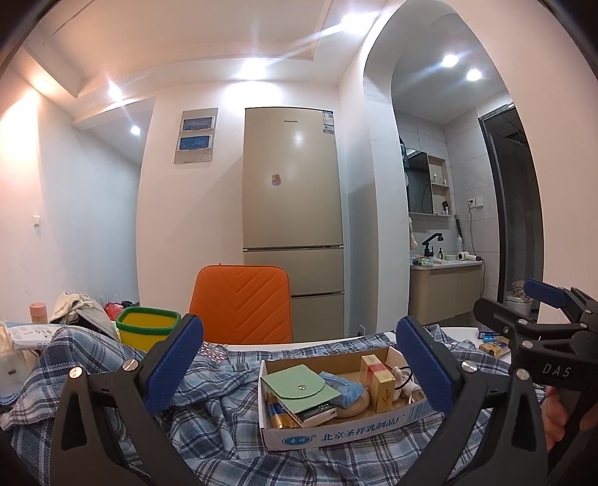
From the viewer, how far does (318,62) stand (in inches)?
55.96

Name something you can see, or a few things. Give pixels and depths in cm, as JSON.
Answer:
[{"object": "shallow cardboard box", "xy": [336, 436], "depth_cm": 18.7}, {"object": "blue packet", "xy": [346, 388], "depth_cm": 24.9}, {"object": "fridge", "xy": [294, 224], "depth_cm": 115.8}, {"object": "crumpled blue plaid cloth", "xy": [224, 411], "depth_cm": 24.4}, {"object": "green pouch", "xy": [299, 388], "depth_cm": 25.4}]

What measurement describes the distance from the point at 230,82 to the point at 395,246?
6.271ft

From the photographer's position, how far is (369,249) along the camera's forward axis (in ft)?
4.698

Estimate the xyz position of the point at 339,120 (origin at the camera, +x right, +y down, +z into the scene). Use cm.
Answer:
(35.4, -110.7, 173.1)

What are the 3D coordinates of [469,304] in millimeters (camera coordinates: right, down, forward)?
(1393, 447, 1448)

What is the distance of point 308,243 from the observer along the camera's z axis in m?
1.171

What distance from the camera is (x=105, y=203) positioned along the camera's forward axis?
224.4 cm

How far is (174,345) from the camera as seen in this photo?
8.2cm

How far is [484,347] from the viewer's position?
0.325 metres

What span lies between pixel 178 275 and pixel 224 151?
39.35 inches

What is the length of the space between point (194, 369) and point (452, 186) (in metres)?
2.491

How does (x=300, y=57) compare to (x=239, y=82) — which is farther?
(x=239, y=82)

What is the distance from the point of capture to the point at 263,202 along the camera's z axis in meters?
1.133

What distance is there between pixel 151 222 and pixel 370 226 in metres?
1.593

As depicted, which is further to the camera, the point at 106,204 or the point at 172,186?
the point at 106,204

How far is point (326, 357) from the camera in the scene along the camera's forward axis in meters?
0.373
